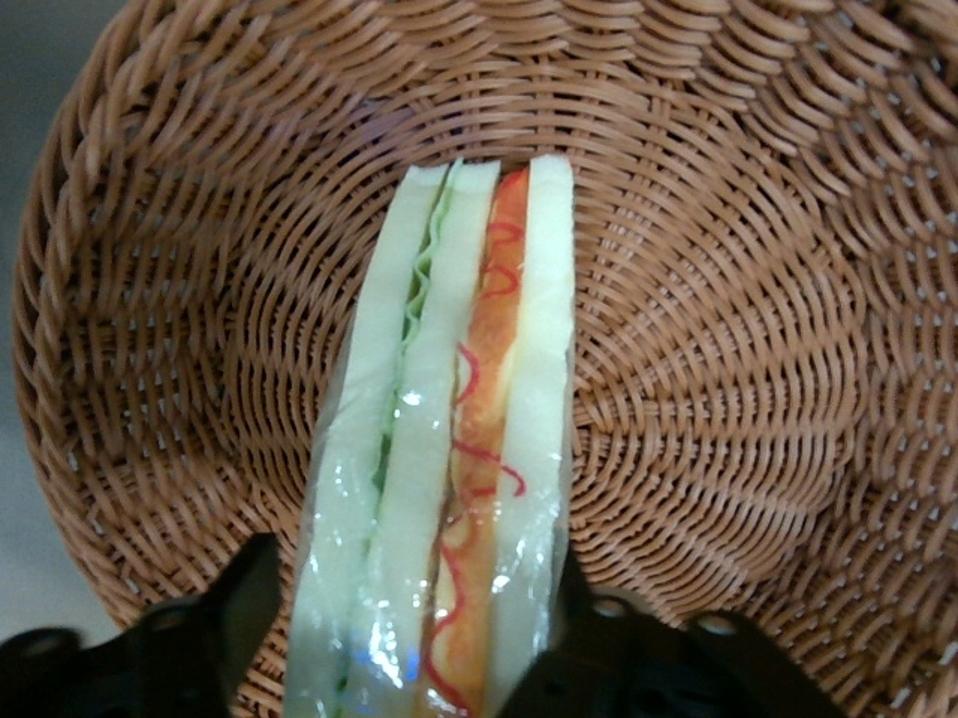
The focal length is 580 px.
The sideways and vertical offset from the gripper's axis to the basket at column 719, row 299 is 8 centimetres to the right and 7 centimetres up.
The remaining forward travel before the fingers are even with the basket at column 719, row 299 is 2 centimetres.
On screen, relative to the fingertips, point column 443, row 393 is higher.
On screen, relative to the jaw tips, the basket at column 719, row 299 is higher.
